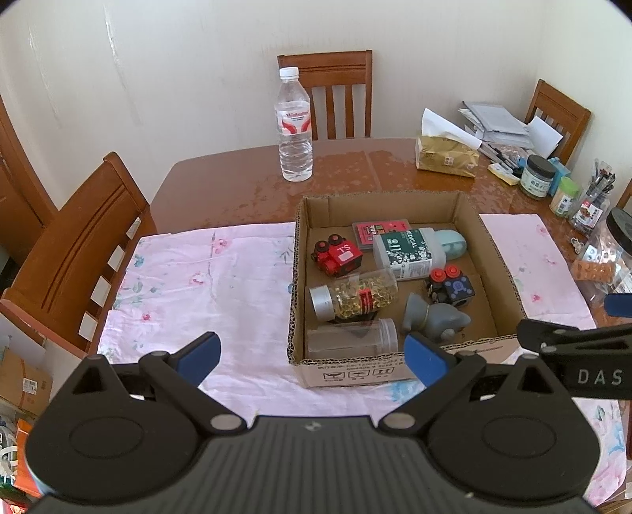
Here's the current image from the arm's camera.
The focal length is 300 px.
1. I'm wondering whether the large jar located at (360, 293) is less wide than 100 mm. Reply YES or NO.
YES
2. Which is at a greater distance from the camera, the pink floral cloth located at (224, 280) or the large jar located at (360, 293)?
The pink floral cloth is the more distant one.
